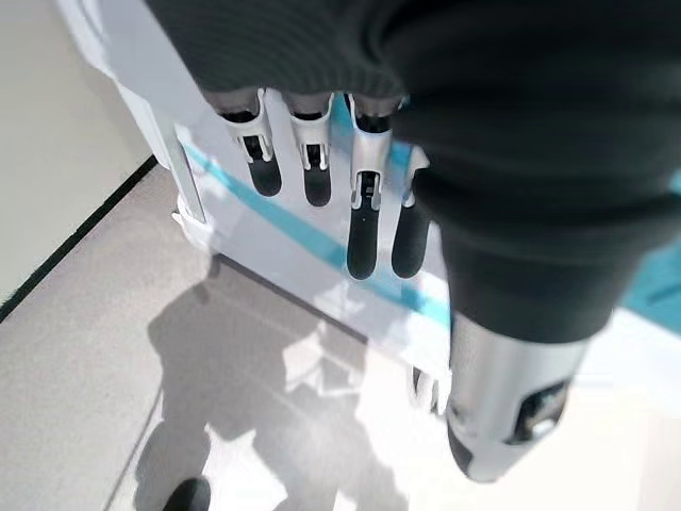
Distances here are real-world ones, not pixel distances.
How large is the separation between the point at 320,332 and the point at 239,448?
26.2cm

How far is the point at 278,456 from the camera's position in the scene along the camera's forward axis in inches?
24.61

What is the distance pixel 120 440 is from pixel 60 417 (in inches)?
4.01

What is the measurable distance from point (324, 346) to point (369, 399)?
14.9cm

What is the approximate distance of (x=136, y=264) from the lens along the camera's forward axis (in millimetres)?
633

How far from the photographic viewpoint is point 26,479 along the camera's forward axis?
51.7cm

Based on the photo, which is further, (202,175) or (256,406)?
(256,406)

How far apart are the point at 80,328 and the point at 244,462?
378 mm

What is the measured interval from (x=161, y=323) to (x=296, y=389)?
0.288 m

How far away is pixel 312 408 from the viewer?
2.170 feet

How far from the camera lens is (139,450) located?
569mm

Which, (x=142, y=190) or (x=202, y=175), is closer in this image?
(x=202, y=175)

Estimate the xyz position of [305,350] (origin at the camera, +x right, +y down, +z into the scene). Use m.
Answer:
(-0.059, 0.146, 0.683)

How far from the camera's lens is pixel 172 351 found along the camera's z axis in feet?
2.024

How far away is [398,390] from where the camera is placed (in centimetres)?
71.7

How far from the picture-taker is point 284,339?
675mm

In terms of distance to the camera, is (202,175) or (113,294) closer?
(202,175)

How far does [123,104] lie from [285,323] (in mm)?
495

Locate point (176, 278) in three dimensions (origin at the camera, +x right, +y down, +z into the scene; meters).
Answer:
(-0.309, -0.005, 0.644)

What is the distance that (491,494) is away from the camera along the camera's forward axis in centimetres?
71.8

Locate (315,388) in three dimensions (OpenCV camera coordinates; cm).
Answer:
(-3.8, 22.0, 67.2)
